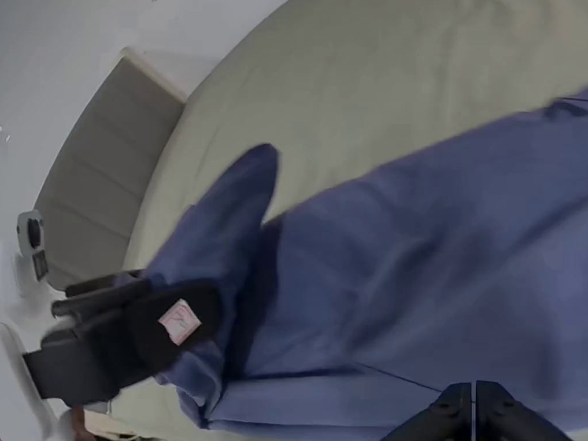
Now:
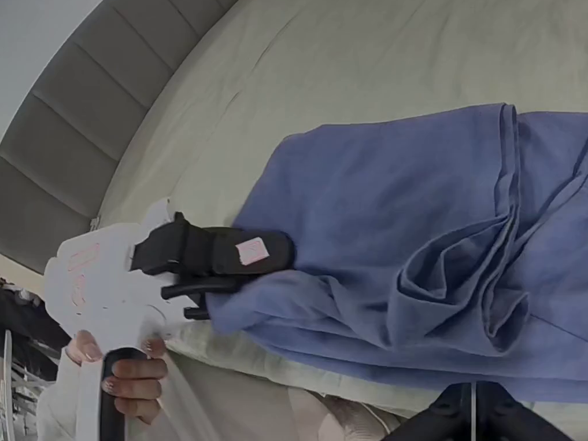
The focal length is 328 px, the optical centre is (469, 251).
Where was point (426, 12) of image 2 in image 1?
[308, 90]
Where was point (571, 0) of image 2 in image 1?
[426, 27]
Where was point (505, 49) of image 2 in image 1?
[365, 106]
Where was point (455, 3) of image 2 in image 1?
[330, 72]
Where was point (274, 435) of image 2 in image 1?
out of view
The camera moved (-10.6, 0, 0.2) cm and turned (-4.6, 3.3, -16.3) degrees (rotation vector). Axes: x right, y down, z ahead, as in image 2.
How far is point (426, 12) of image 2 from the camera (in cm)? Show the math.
Match in image 1: (308, 90)
Lens distortion: too large to triangulate
Estimated depth: about 32.9 cm
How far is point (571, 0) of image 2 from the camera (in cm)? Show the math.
Match in image 1: (426, 27)
Lens distortion: too large to triangulate
Estimated depth: about 29.2 cm
